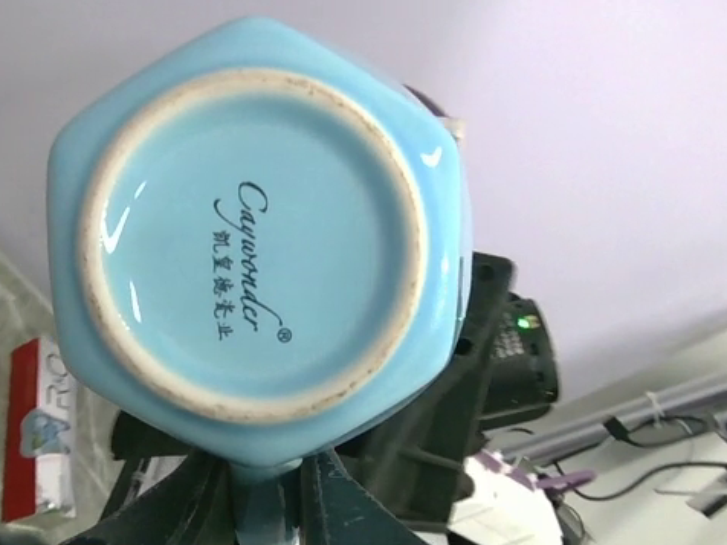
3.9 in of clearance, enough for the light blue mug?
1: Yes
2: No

1

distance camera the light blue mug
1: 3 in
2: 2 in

1

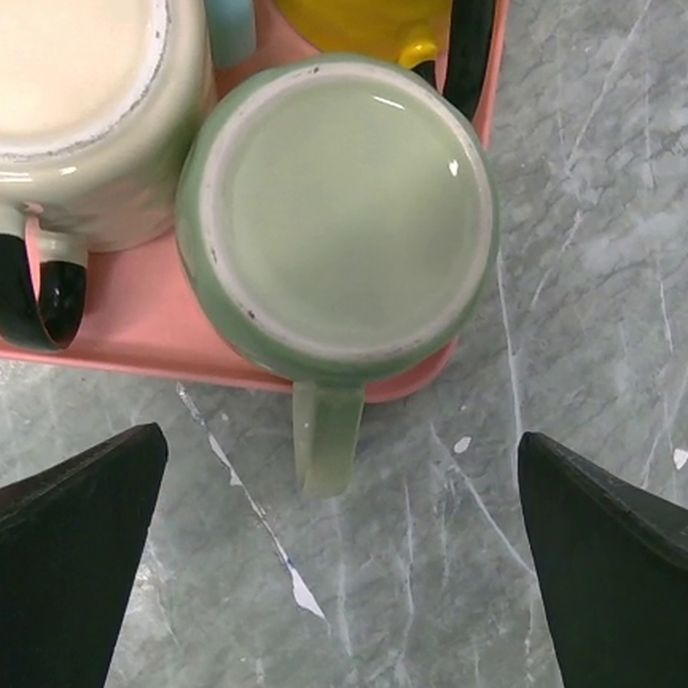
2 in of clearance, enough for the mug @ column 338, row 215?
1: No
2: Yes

1

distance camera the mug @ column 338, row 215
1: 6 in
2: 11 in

1

